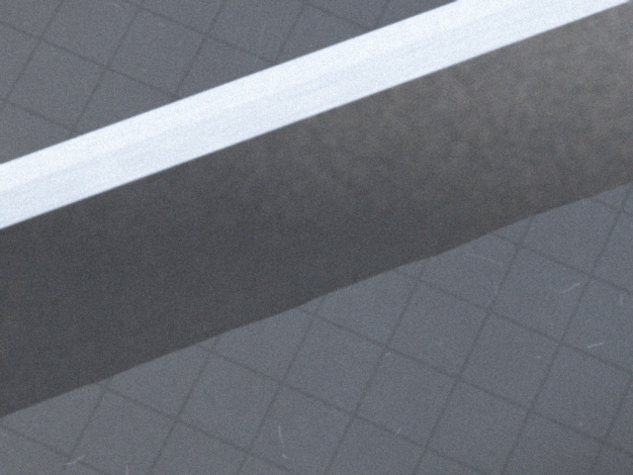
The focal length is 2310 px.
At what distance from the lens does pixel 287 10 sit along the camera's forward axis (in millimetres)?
1022

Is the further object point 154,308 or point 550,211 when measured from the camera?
point 550,211

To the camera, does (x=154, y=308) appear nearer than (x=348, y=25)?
Yes

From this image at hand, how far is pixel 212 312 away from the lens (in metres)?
0.721

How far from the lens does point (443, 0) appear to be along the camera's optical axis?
102.4 cm

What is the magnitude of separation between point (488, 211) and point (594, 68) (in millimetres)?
85

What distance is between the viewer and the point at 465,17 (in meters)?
0.626

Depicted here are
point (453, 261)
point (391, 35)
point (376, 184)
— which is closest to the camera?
point (391, 35)

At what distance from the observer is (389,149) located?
0.660 metres

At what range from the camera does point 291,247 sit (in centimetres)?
69.8

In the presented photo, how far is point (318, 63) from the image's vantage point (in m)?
0.622

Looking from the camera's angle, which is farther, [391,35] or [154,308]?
[154,308]

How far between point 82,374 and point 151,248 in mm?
83

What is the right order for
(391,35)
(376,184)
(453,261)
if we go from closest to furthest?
(391,35), (376,184), (453,261)

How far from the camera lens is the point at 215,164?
0.623 m

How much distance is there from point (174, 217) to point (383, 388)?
1.082ft

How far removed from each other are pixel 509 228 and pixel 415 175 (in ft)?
1.000

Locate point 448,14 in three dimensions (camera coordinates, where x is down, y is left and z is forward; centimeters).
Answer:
(-6.1, -3.6, 62.8)

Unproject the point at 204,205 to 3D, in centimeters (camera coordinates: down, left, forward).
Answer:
(-0.9, 3.1, 64.5)

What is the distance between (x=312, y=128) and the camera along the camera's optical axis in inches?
24.63

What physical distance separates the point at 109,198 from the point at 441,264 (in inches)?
14.96

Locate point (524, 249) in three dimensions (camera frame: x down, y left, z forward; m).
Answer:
(0.005, -0.088, 0.982)
